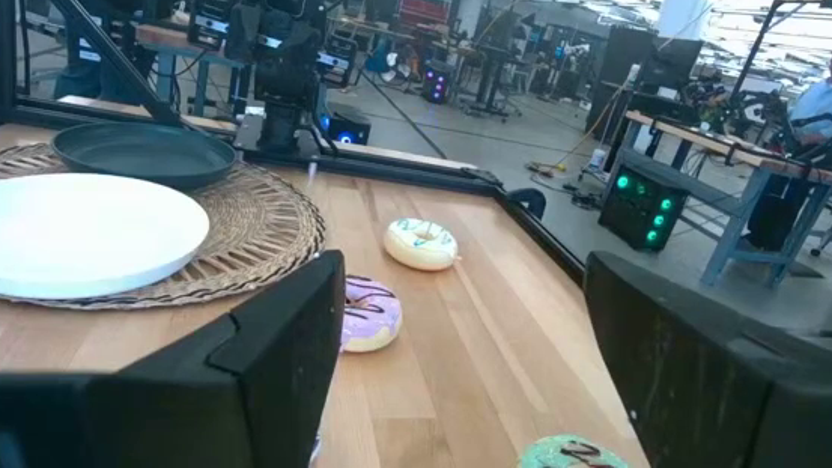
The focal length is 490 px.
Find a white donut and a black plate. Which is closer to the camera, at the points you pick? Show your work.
White donut: at (419, 241), depth ≈ 53.8 cm
Black plate: at (172, 157), depth ≈ 63.0 cm
Compare the depths: 53.8 < 63.0
Answer: white donut
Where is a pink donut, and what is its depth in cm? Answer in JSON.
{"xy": [372, 309], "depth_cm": 38.8}
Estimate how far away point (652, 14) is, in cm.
496.9
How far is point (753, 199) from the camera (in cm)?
315.1
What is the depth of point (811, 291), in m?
3.508
